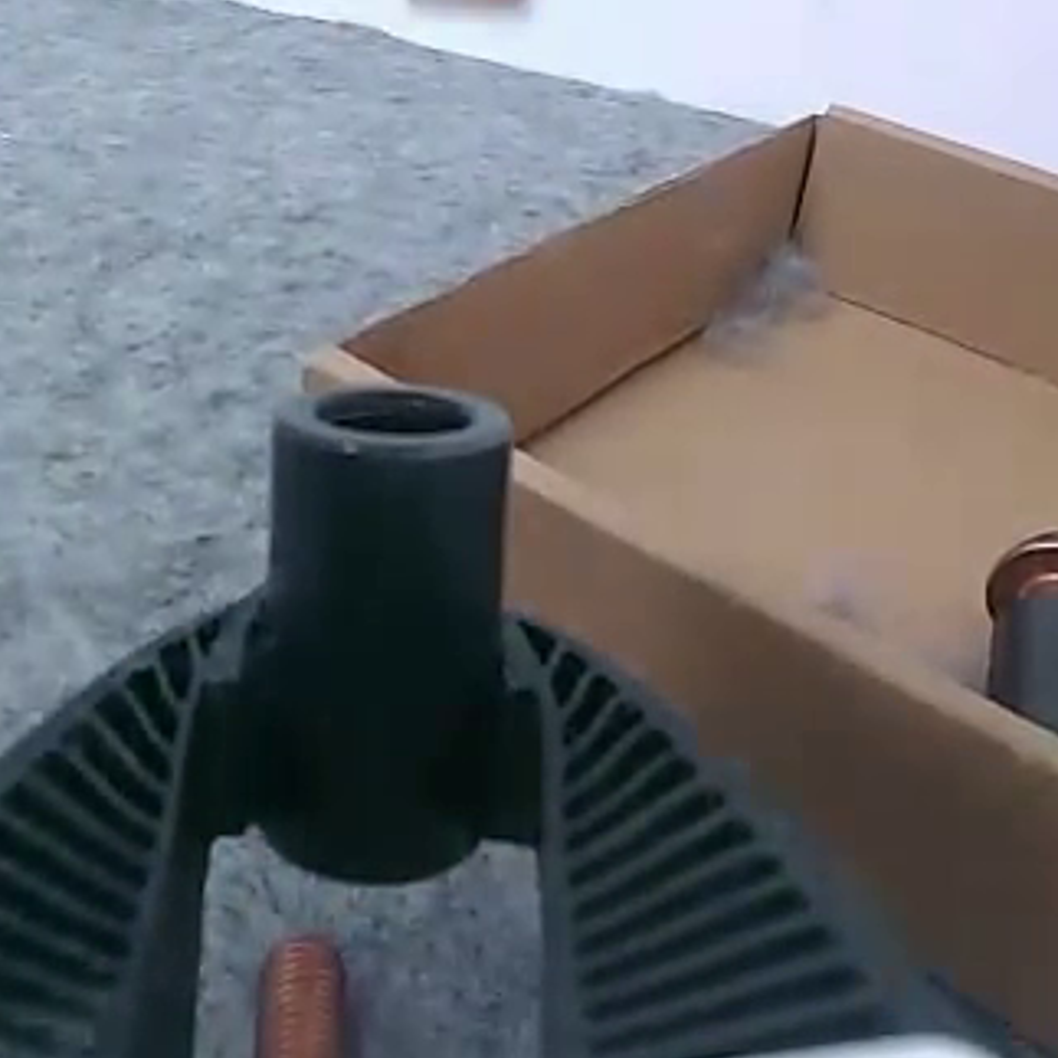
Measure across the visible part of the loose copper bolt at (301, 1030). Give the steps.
Physical size ≈ 1.0 cm
Edge pixels: (257, 1030), (348, 1030)
Apparent size = 348 − 257 = 91 px
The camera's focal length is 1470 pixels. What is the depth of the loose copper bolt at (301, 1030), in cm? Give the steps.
Depth = focal length × physical size ÷ apparent size = 1470 × 1.0 ÷ 91 = 16.2 cm
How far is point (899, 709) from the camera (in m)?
0.175
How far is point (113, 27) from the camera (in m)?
0.490
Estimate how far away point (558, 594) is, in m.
0.212
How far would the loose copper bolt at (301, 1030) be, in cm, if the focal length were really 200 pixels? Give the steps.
Depth = focal length × physical size ÷ apparent size = 200 × 1.0 ÷ 91 = 2.2 cm
